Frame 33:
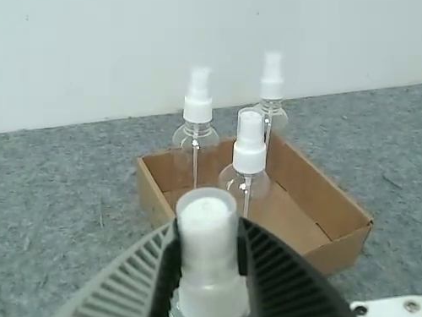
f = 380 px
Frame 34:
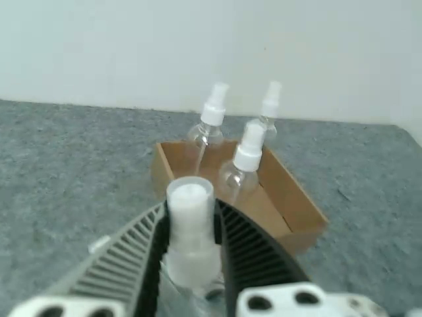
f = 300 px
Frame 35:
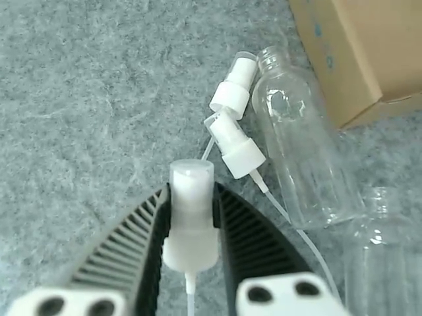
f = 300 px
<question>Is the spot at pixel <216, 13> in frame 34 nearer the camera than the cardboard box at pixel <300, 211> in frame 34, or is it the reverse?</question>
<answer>the cardboard box at pixel <300, 211> in frame 34</answer>
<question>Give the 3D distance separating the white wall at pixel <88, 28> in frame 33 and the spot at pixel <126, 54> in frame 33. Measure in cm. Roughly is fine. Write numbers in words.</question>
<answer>five centimetres</answer>
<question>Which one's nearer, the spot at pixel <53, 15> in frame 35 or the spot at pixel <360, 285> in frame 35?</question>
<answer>the spot at pixel <360, 285> in frame 35</answer>
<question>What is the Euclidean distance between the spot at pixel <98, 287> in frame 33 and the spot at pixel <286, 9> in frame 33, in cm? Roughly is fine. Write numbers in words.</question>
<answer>forty-eight centimetres</answer>
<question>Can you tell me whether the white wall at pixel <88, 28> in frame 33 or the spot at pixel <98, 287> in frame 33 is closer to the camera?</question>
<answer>the spot at pixel <98, 287> in frame 33</answer>
